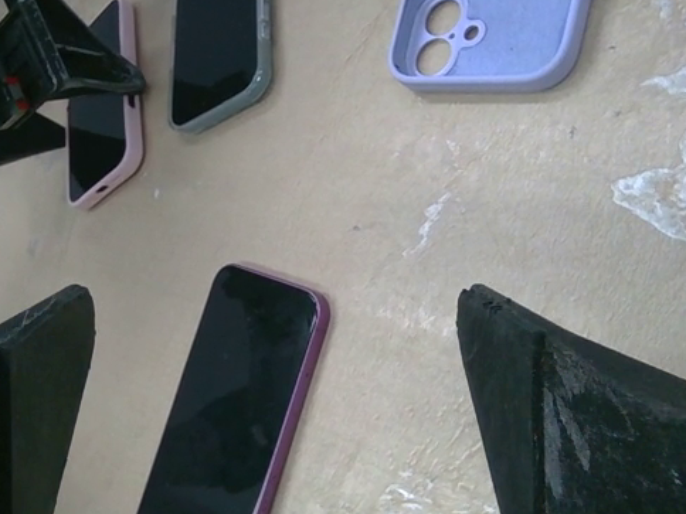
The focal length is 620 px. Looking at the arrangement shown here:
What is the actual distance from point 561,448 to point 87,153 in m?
0.376

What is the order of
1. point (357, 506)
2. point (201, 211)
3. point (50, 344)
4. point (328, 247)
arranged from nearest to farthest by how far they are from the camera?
point (50, 344) → point (357, 506) → point (328, 247) → point (201, 211)

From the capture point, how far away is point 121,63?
0.369 meters

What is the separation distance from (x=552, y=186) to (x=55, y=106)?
397mm

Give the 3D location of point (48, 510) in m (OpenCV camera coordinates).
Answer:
(-0.058, 0.050, 0.117)

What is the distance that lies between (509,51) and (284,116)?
118mm

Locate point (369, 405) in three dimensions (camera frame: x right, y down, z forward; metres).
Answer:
(0.009, 0.058, 0.244)

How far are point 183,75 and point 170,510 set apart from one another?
0.769 feet

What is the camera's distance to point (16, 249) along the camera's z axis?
0.459 meters

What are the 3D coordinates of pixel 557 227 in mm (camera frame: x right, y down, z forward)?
(72, -10, 216)

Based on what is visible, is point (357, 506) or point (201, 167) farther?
point (201, 167)

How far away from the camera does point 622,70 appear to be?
0.214 m

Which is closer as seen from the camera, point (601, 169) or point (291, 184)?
point (601, 169)

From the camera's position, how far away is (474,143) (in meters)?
0.241

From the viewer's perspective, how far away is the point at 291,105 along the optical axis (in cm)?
30.6

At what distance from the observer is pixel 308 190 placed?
0.288 m

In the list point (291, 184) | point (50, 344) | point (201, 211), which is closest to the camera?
point (50, 344)

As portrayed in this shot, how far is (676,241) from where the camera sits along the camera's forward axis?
19.4 cm

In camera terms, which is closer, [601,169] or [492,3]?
[601,169]

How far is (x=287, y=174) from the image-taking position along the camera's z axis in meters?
0.298

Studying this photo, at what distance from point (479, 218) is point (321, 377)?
0.092 m

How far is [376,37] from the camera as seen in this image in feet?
0.928

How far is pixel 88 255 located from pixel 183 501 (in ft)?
0.609
